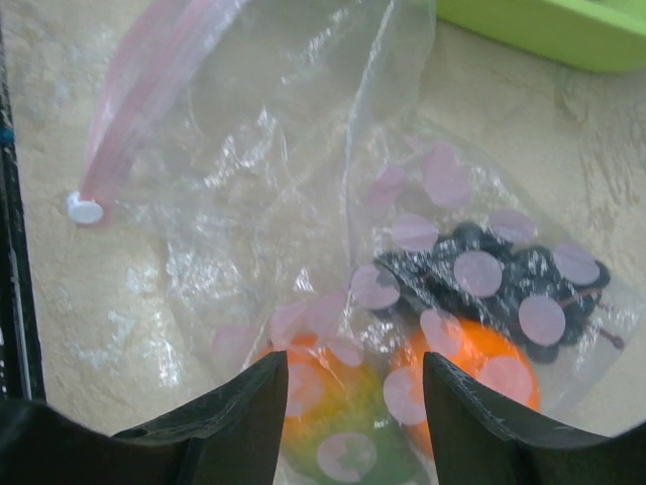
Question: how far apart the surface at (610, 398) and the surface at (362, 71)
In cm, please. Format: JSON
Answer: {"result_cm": 27.4}

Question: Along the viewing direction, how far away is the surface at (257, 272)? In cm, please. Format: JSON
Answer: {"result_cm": 27.3}

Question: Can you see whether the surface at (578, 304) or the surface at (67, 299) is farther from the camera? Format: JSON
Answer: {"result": "surface at (67, 299)"}

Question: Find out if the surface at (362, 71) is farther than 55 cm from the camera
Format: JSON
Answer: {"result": false}

